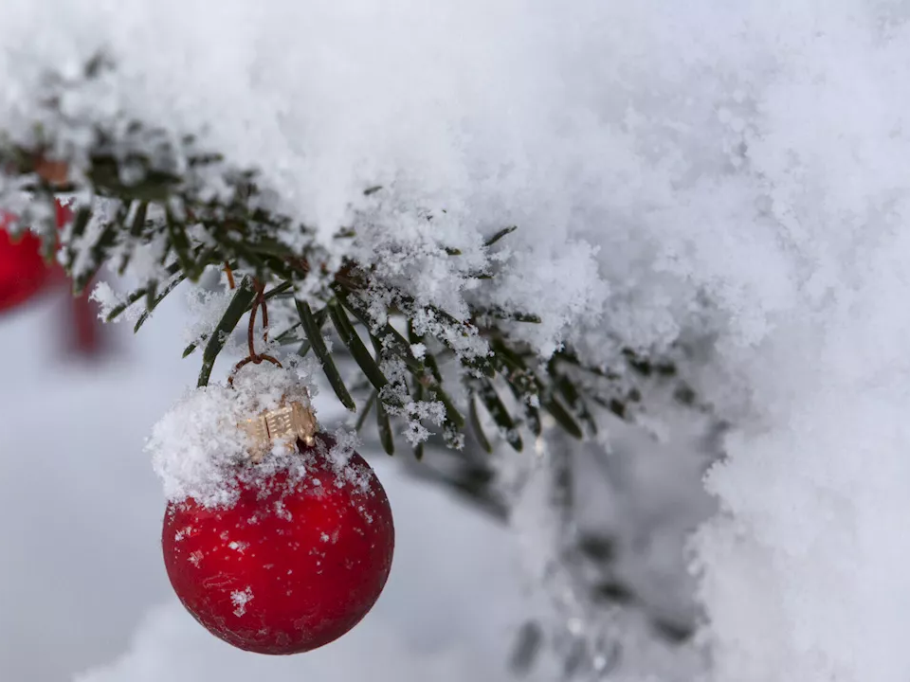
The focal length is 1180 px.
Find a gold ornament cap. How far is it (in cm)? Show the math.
Pixel: (281, 425)
Edges: (246, 444), (312, 408)
Apparent span = sqrt((312 - 246)^2 + (444 - 408)^2) = 75 px
Actual span: about 1.3 cm
Distance = focal length * actual span / apparent span = 1180 * 1.3 / 75 = 20.5 cm
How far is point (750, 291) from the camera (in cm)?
22.2
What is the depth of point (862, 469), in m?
0.219
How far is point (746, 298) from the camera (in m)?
0.223
